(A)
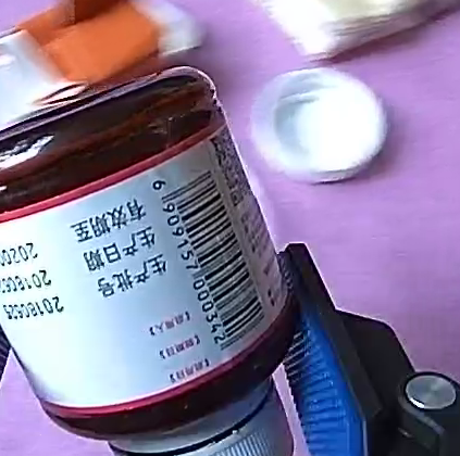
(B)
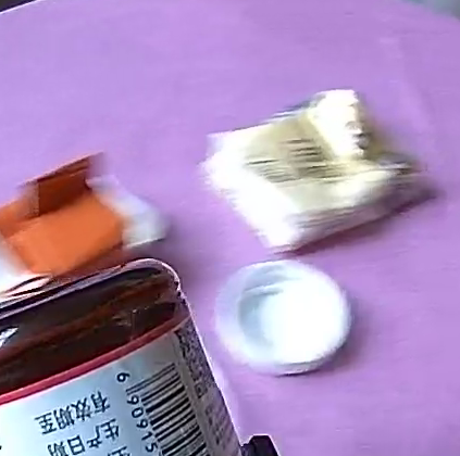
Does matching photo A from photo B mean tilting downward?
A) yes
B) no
A) yes
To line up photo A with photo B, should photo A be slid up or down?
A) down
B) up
A) down
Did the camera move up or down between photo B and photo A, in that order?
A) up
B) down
B) down
